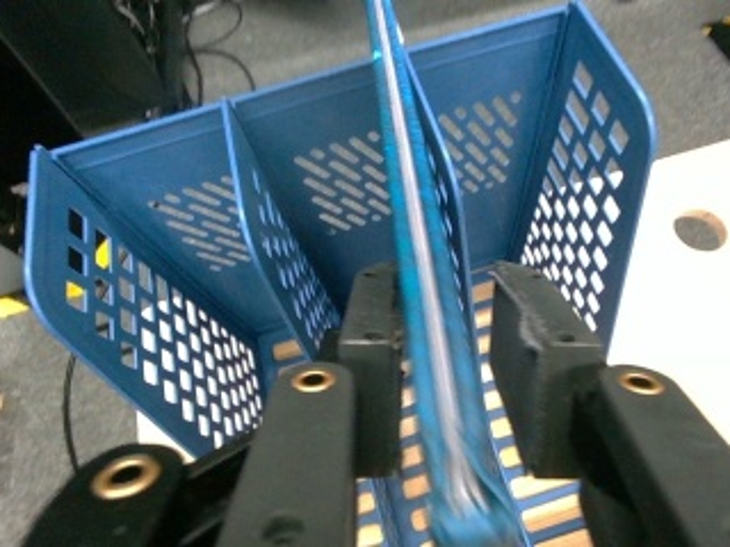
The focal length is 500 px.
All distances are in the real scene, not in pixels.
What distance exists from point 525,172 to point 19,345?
140.0cm

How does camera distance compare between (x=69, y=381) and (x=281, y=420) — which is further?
(x=69, y=381)

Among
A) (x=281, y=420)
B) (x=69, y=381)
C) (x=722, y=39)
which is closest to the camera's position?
(x=281, y=420)

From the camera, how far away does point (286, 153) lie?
0.268m

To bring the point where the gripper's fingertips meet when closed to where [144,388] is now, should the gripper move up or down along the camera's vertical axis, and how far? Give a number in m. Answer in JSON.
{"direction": "down", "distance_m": 0.049}

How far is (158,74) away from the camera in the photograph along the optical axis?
1427 mm

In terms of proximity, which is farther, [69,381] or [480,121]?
[69,381]

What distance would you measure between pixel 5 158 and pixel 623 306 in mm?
1349

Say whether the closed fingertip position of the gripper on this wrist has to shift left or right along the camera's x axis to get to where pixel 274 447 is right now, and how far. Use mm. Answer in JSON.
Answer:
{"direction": "left", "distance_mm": 28}

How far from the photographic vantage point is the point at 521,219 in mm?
367

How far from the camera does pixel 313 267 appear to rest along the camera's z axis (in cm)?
37.4

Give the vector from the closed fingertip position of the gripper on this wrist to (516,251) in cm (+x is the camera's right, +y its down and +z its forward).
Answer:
(11.0, -2.6, 29.5)

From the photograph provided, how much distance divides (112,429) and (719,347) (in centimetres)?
118.5

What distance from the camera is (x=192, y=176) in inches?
10.47

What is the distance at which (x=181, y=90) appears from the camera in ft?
4.894

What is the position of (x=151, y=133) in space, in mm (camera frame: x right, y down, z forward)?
(-98, -65, 235)

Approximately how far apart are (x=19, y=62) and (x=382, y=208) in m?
1.019

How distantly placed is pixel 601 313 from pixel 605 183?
88 millimetres

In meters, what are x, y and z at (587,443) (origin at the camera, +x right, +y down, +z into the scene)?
(0.033, 0.025, 0.071)

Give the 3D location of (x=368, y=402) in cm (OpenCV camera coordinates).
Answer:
(0.1, 2.0, 7.6)

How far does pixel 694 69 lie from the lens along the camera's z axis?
52.77 inches

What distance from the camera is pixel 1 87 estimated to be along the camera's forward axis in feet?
3.422

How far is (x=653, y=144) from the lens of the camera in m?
0.191

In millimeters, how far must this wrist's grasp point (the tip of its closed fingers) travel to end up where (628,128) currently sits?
149

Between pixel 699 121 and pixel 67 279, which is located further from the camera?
pixel 699 121

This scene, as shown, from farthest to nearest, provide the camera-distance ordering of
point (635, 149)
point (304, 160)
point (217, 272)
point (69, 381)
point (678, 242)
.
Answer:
point (69, 381) > point (678, 242) > point (217, 272) > point (304, 160) > point (635, 149)

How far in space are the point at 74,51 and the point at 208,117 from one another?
132.3cm
